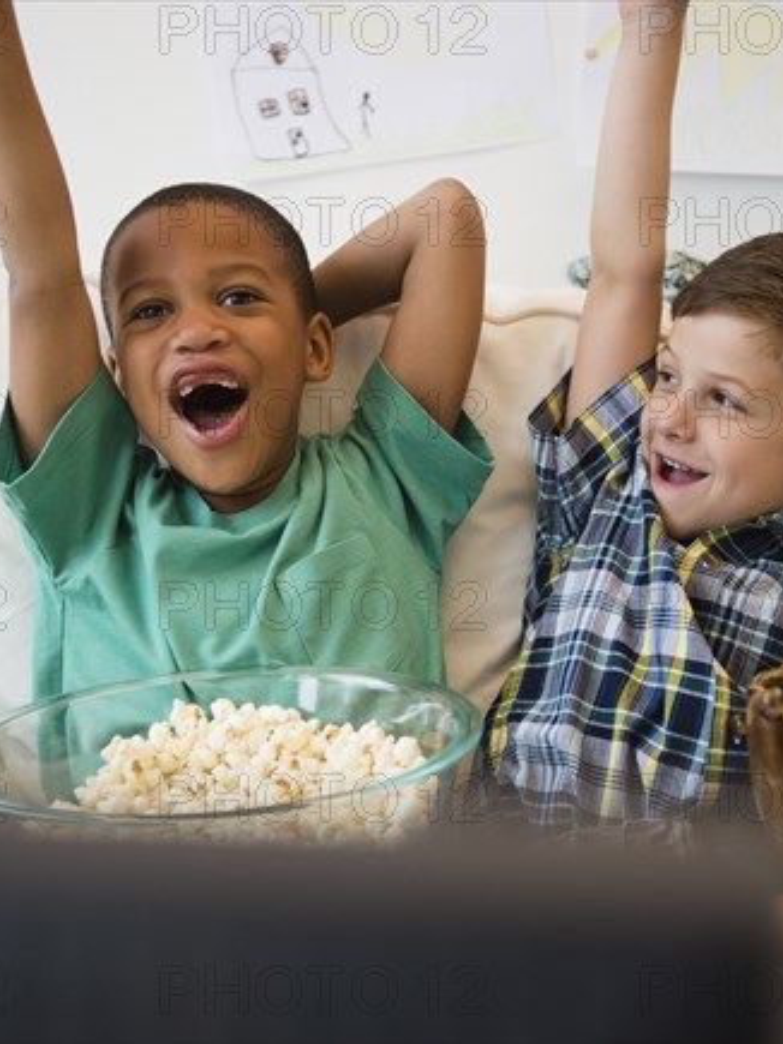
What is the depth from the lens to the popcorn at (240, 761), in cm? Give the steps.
Edges: (102, 749), (424, 763)
True size parallel to the image plane ≈ 21.2 cm
Size in the image = sqrt((424 - 102)^2 + (763 - 749)^2) = 322 px
Focal length ≈ 1530 px
Distance from the camera = focal length * true size / size in the image = 1530 * 21.2 / 322 = 100.7 cm
